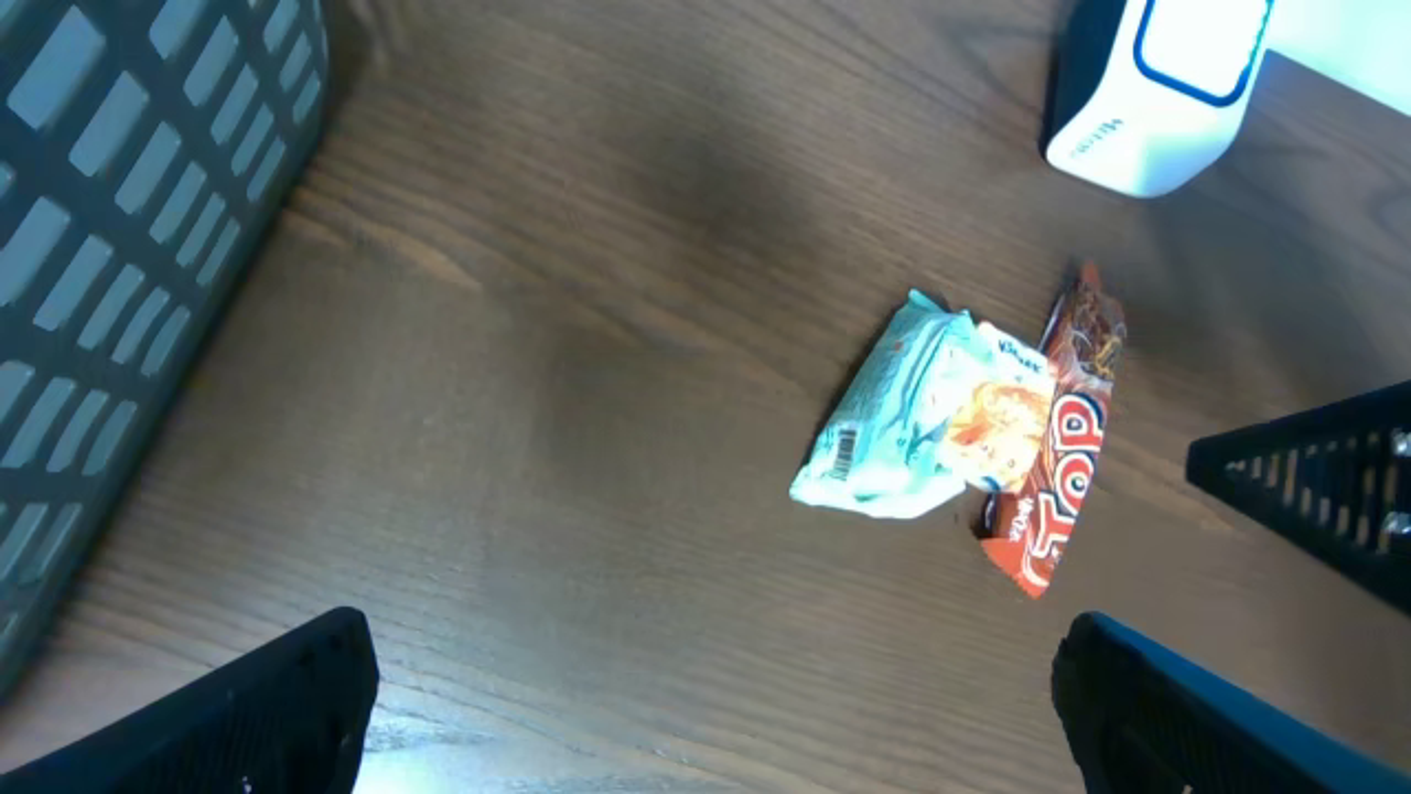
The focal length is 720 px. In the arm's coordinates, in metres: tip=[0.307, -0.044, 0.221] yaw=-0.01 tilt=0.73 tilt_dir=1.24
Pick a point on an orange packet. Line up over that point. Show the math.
Orange packet: at (1030, 517)
Spot straight below the gripper: (564, 590)
Offset right in the picture ≈ 0.223 m
Offset up in the picture ≈ 0.035 m
Picture right, in the arm's axes = (cos(yaw), sin(yaw)) = (cos(-0.01), sin(-0.01)) = (1.000, -0.010)
Picture up, in the arm's axes = (-sin(yaw), cos(yaw)) = (0.010, 1.000)
Move = offset right × picture right + offset up × picture up = 0.223 × (1.000, -0.010) + 0.035 × (0.010, 1.000) = (0.223, 0.033) m
Target = tip + move = (0.307, -0.044) + (0.223, 0.033) = (0.530, -0.011) m
Distance to move = √(0.223² + 0.033²) = 0.225 m
Lined up to begin with (within 0.02 m)? 0.225 ≥ 0.02, so no
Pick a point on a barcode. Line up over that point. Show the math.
Barcode: at (845, 433)
Spot straight below the gripper: (564, 590)
Offset right in the picture ≈ 0.124 m
Offset up in the picture ≈ 0.073 m
Picture right, in the arm's axes = (cos(yaw), sin(yaw)) = (cos(-0.01), sin(-0.01)) = (1.000, -0.010)
Picture up, in the arm's axes = (-sin(yaw), cos(yaw)) = (0.010, 1.000)
Move = offset right × picture right + offset up × picture up = 0.124 × (1.000, -0.010) + 0.073 × (0.010, 1.000) = (0.125, 0.072) m
Target = tip + move = (0.307, -0.044) + (0.125, 0.072) = (0.432, 0.028) m
Distance to move = √(0.125² + 0.072²) = 0.144 m
Lined up to begin with (within 0.02 m)? 0.144 ≥ 0.02, so no
